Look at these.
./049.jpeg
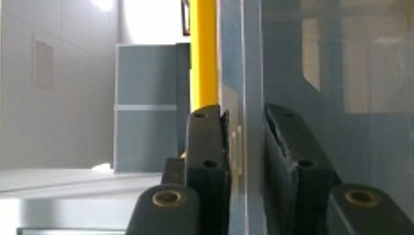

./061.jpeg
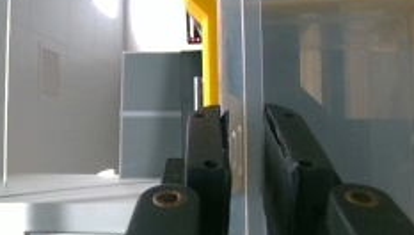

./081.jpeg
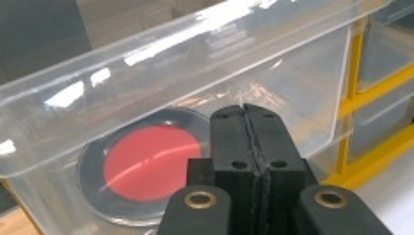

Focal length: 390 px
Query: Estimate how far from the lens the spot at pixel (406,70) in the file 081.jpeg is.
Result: 1 ft
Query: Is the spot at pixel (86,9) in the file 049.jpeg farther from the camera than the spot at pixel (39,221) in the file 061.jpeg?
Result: Yes
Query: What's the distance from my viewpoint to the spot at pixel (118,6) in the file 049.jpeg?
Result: 12 ft
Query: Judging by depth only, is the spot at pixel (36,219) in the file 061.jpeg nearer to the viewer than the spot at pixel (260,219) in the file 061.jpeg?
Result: No
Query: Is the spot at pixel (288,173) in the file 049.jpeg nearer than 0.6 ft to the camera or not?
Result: Yes
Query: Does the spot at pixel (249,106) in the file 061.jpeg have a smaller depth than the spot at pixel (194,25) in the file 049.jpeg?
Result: Yes
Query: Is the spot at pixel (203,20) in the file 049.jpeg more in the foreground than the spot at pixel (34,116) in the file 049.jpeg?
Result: Yes
